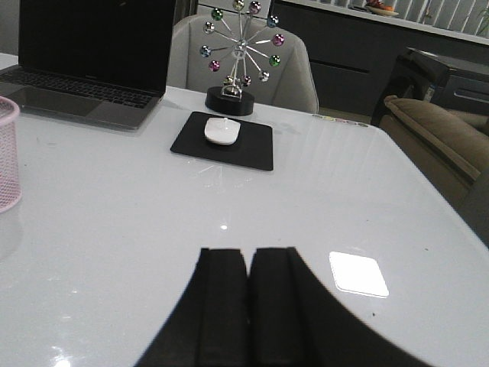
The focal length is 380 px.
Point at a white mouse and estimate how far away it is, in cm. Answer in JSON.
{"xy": [221, 131], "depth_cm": 63.4}
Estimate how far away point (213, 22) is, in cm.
103.3
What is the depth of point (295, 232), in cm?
45.0
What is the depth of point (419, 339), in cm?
34.0
